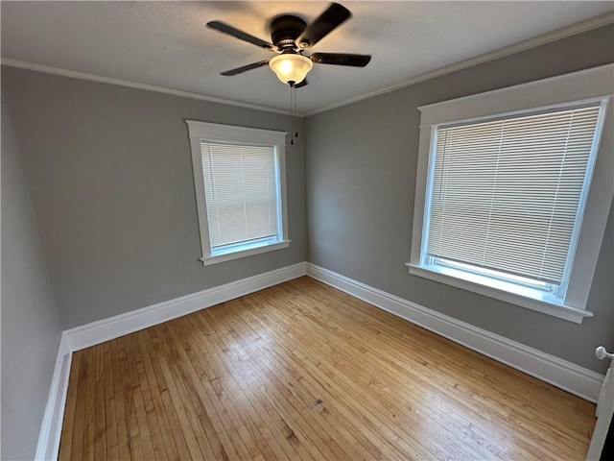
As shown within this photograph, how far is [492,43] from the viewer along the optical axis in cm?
174

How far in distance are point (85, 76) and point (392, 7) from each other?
2442 mm

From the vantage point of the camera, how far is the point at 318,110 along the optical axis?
3.36 m

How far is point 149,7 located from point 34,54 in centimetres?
118

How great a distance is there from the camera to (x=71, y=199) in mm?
2180

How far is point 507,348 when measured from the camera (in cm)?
207

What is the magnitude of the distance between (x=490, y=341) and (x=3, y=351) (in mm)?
3158

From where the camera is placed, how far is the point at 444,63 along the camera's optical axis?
2.06 meters

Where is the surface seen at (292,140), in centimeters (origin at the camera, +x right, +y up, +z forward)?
(-21, 127, 356)

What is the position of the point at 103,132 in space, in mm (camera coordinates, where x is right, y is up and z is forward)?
(-1824, 880, 2246)

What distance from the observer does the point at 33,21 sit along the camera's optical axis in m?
1.41

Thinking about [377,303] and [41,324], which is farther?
[377,303]

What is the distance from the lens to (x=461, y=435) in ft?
5.02

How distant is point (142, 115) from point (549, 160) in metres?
3.40

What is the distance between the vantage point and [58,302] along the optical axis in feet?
7.26

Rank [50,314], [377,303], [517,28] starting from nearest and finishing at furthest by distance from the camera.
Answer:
[517,28], [50,314], [377,303]

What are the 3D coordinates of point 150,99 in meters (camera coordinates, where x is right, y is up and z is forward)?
(-1.52, 1.27, 2.44)

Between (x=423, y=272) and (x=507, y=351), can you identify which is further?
(x=423, y=272)

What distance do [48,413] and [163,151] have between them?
2189 millimetres

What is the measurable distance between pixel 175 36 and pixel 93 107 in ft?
3.88

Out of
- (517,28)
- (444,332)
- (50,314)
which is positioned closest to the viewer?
(517,28)

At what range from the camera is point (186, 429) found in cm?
159

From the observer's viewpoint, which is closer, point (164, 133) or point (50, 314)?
point (50, 314)
